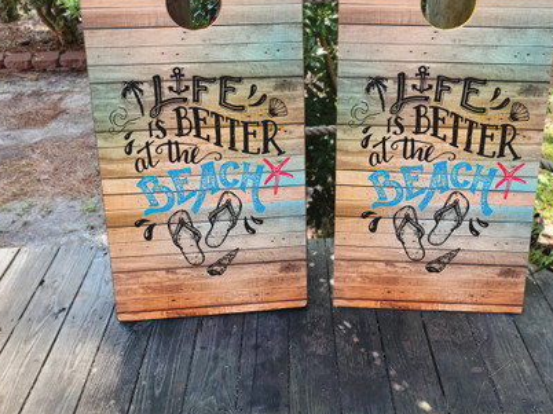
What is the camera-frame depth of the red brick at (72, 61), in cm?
744.1
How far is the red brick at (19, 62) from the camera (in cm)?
741.0
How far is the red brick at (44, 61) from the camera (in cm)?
741.4
